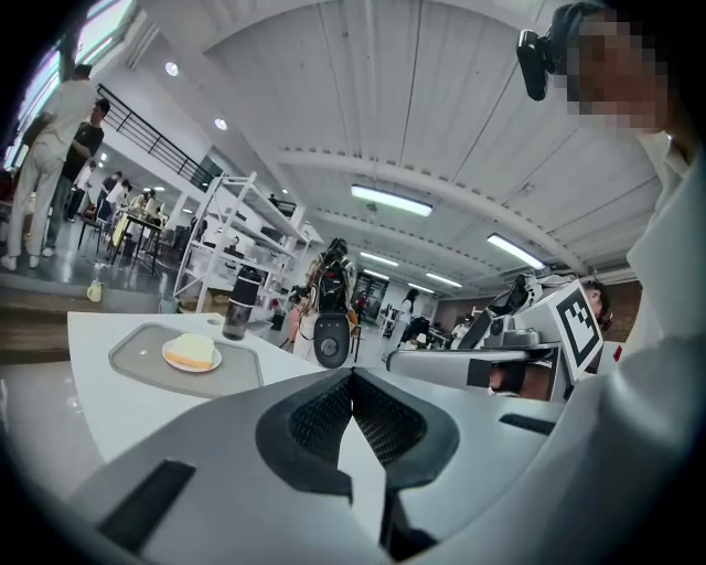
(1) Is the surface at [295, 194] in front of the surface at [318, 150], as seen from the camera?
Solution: No.
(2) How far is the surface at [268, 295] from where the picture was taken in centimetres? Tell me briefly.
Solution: Its depth is about 271 cm.
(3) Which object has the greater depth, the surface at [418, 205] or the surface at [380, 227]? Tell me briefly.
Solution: The more distant is the surface at [380, 227].
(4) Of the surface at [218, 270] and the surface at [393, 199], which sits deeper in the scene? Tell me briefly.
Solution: My answer is the surface at [393, 199].
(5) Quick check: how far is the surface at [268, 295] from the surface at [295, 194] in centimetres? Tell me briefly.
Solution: Close to 210 cm.
